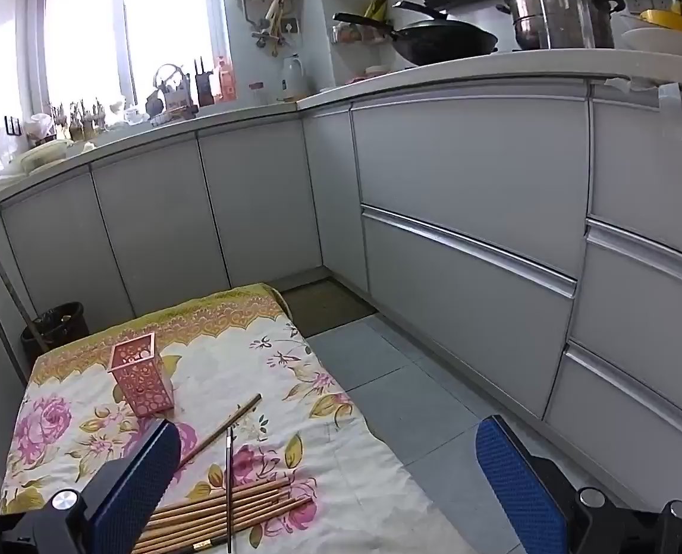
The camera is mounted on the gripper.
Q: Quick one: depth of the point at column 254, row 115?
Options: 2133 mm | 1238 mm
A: 1238 mm
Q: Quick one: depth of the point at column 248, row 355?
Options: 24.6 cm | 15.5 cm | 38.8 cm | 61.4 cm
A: 61.4 cm
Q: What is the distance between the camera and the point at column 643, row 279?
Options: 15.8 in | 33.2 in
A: 15.8 in
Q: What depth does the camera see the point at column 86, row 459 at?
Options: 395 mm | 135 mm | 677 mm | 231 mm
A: 395 mm
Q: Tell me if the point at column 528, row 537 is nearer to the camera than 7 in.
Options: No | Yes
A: Yes
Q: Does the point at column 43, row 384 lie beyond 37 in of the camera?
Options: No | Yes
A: No
